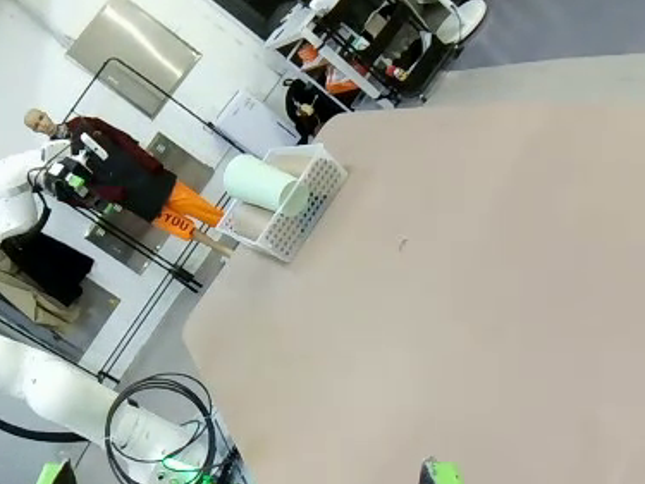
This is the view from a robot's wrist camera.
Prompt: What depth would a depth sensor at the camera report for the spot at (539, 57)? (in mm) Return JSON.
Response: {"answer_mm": 2517}

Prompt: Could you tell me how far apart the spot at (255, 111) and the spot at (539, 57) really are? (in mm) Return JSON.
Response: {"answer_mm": 2324}

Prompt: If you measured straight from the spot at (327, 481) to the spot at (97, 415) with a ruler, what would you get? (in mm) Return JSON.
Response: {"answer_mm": 588}

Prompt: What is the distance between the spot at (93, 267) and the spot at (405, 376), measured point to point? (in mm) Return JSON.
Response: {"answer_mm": 3925}

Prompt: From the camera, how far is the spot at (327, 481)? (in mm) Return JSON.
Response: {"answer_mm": 638}

